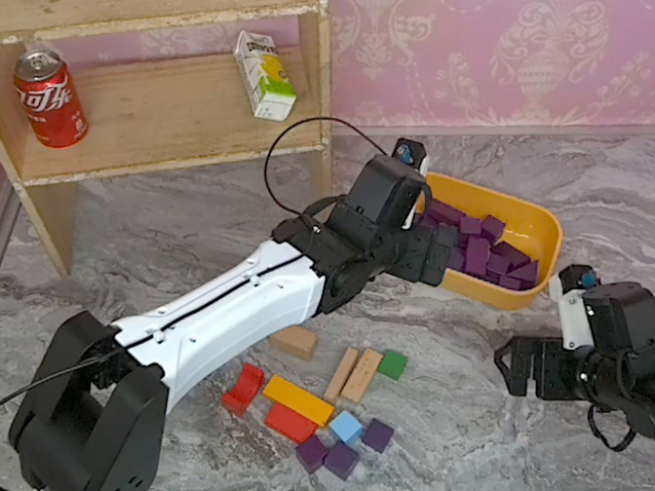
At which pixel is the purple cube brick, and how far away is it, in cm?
(340, 459), 86.2 cm
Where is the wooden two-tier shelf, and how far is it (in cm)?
(110, 47), 113.3 cm
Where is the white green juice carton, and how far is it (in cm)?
(270, 94), 90.5 cm
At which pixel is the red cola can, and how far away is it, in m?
(45, 89), 0.839 m
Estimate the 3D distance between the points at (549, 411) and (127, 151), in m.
0.63
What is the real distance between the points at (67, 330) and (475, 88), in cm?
85.8
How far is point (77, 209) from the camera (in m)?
1.14
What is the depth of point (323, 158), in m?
0.94
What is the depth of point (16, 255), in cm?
108.1
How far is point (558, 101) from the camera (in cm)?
122.0
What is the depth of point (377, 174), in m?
0.67
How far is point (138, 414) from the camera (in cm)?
45.9
